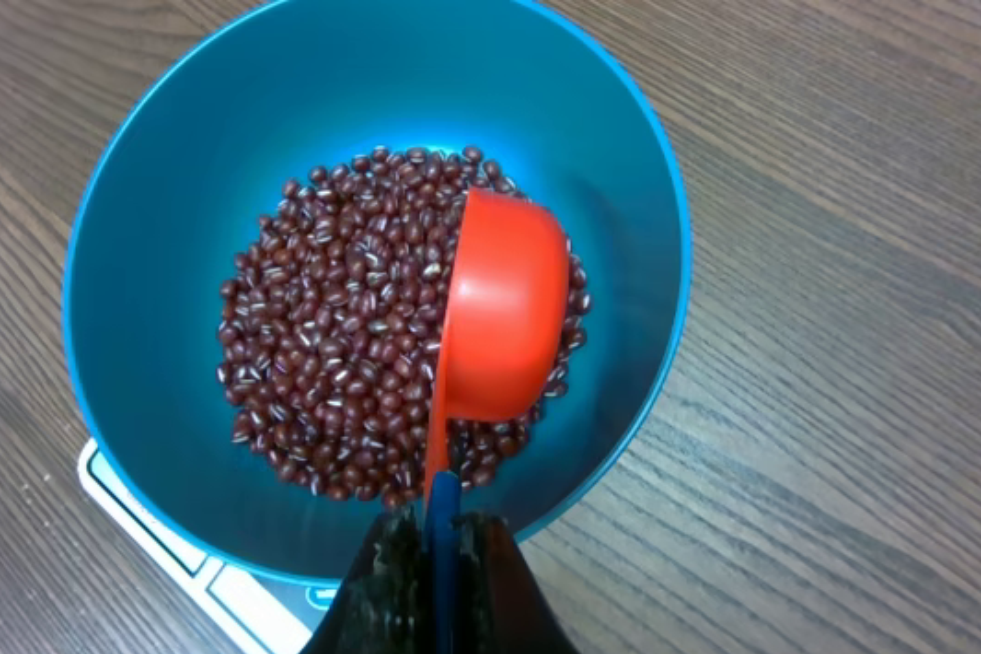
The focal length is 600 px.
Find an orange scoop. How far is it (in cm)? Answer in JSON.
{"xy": [508, 284], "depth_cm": 13.8}
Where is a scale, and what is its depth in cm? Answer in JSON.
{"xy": [267, 610], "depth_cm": 22.2}
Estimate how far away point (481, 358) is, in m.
0.139
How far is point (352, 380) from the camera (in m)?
0.191
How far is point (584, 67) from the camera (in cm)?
16.4
